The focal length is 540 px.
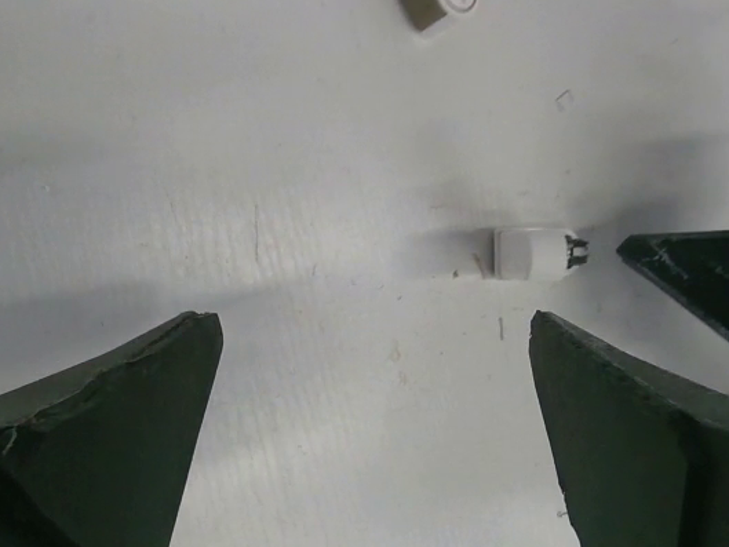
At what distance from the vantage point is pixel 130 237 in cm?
21.1

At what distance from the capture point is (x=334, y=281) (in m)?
0.25

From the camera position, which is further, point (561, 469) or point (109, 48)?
point (109, 48)

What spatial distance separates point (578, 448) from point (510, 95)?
9.02 inches

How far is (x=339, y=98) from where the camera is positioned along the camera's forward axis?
24.9cm

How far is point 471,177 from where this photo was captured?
28.5cm

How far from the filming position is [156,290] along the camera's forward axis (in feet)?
0.71

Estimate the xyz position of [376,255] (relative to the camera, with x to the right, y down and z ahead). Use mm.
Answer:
(6, -9, 261)

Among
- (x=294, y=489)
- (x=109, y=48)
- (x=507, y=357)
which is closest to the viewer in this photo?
(x=109, y=48)

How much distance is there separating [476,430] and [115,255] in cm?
19.9

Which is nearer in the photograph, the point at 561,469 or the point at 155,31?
the point at 561,469

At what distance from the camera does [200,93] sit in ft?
0.72

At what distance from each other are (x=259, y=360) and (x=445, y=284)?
10.3 centimetres

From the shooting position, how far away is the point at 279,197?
23.8 centimetres

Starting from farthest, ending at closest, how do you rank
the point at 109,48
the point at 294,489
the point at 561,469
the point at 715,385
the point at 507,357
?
the point at 715,385
the point at 507,357
the point at 294,489
the point at 109,48
the point at 561,469

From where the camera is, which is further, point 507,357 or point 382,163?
point 507,357

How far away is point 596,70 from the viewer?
0.33 meters

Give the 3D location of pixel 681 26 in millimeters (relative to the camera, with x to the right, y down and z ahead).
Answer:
(219, -170, 362)

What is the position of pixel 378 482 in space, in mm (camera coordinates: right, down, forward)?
(7, 102, 265)

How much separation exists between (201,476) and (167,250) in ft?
0.31

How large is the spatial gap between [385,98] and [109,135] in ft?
0.41

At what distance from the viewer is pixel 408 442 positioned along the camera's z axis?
27.3 cm

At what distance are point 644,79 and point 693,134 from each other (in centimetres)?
6.2
